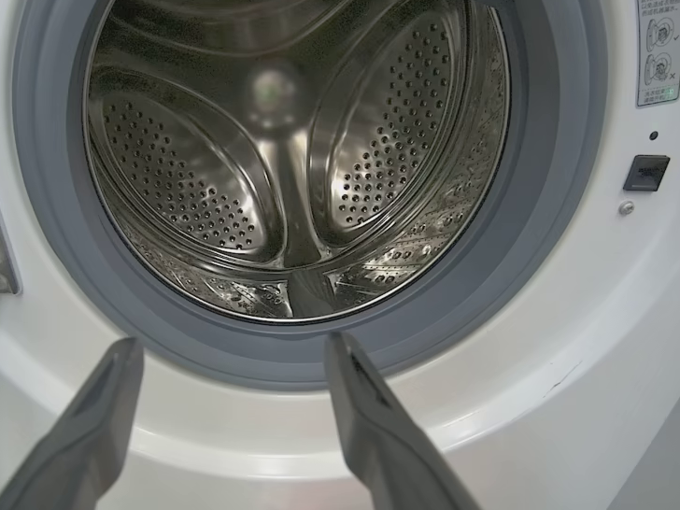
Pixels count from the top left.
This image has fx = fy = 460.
(1) distance from camera to the point at <619, 290>? No need to be exact.
Solution: 33 centimeters.
(2) Estimate the camera's range to the point at <186, 211>. No need to be exact.
Solution: 54 centimeters.
(3) I'm checking: the point at <370, 450> further than 10 centimeters from the camera?
Solution: No.
(4) Please tell me the depth of the point at <442, 382> as seen from the camera. No need to be exact.
Solution: 35 centimeters.
(5) Is the point at <542, 70> less than 10 centimeters from the camera?
Solution: No.
